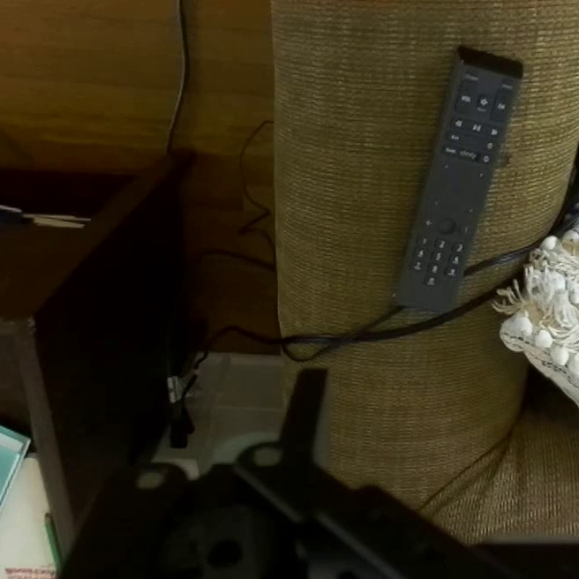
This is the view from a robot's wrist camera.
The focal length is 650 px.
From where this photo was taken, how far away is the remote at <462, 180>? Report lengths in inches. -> 17.2 in.
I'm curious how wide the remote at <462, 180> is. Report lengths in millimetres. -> 45 mm.
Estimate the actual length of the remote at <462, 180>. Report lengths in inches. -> 7.1 in.
